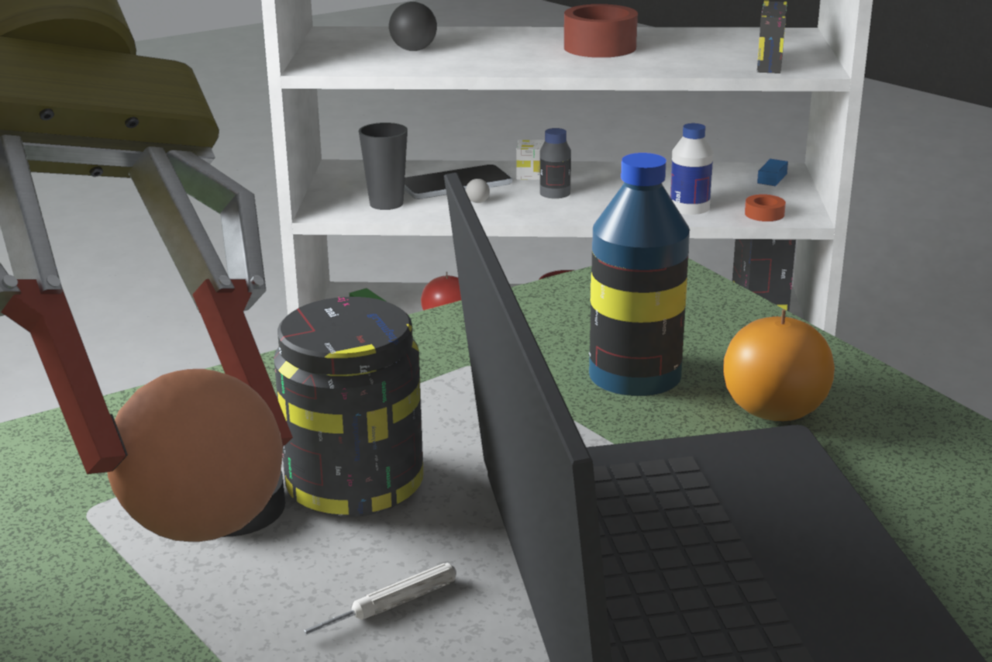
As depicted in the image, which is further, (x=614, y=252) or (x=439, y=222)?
(x=439, y=222)

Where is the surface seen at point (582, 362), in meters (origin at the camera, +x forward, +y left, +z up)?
(1.032, -0.064, -0.023)

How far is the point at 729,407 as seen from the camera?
3.182 ft

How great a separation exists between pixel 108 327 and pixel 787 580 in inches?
96.72

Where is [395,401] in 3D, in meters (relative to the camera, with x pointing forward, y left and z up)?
(0.822, 0.059, -0.041)

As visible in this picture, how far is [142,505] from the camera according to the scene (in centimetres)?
43.6

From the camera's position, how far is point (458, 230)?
778mm

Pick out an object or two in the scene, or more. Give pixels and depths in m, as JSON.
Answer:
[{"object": "jar", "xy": [350, 405], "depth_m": 0.810}, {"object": "bottle", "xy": [638, 284], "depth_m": 0.946}]

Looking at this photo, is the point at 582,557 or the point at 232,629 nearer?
the point at 582,557

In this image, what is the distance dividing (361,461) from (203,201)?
31.8cm

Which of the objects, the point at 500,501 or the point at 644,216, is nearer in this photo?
the point at 500,501

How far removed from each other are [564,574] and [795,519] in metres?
0.267

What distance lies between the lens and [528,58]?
1.852 m

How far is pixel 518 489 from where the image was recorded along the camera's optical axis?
722 millimetres

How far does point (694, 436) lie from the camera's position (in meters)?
0.910

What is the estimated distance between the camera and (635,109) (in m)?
4.361

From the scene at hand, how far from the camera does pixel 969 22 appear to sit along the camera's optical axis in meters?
4.312

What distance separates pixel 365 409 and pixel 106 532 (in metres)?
0.177
